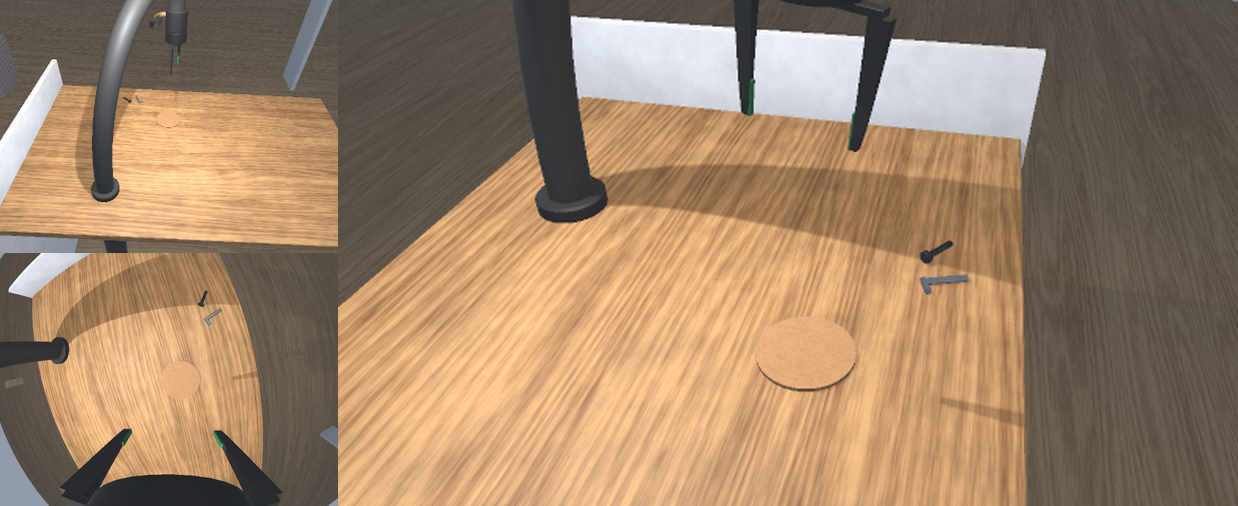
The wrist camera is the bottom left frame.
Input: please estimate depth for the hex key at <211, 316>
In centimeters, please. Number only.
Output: 35.0
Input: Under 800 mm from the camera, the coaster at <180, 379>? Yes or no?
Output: yes
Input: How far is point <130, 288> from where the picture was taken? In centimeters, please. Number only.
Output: 36.7
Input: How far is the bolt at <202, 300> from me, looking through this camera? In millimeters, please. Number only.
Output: 343
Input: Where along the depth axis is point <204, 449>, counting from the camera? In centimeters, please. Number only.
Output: 41.7
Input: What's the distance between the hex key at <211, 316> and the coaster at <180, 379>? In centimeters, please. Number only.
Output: 18.0
